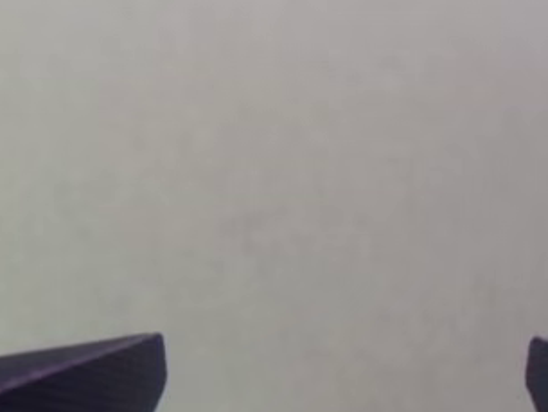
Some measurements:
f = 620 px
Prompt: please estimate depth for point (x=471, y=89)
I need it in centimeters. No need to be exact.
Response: I'd say 29 centimeters.

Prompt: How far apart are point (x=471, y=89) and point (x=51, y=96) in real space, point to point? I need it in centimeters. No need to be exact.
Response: Roughly 20 centimeters.

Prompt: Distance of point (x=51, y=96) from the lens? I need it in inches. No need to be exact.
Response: Looks like 10 inches.

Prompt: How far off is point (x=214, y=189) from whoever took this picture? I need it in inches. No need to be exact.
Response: That's 10 inches.

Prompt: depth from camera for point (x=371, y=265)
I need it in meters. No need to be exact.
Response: The camera is 0.27 meters from point (x=371, y=265).

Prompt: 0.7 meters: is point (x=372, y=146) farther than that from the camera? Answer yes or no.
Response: No.

